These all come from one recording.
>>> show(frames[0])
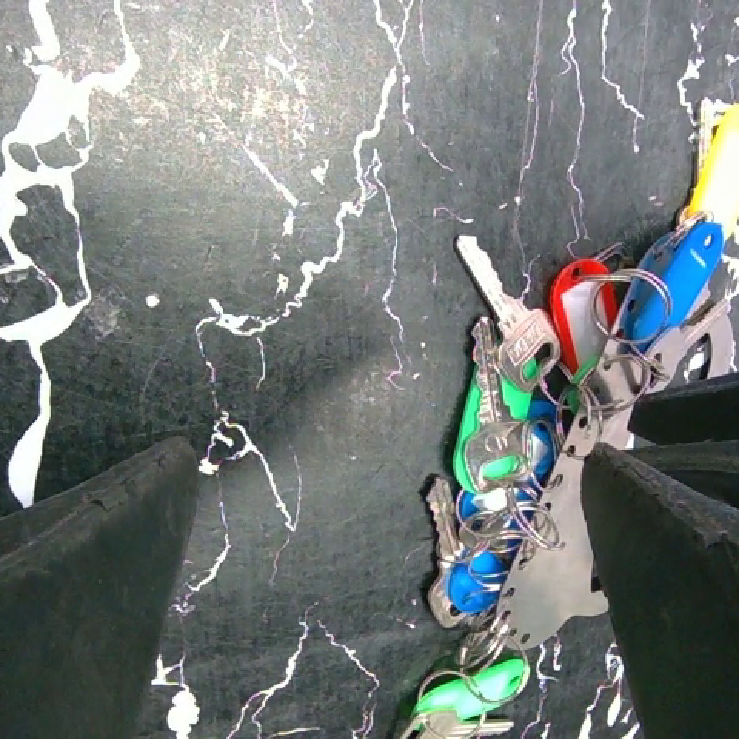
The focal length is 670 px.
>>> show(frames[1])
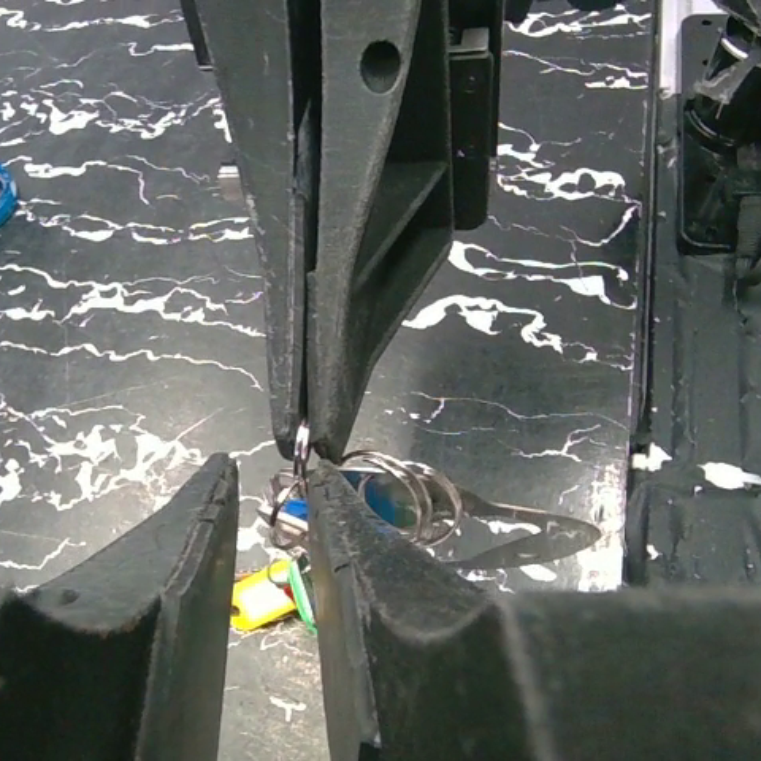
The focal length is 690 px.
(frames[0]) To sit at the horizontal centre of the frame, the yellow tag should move left.
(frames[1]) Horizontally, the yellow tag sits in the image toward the left.
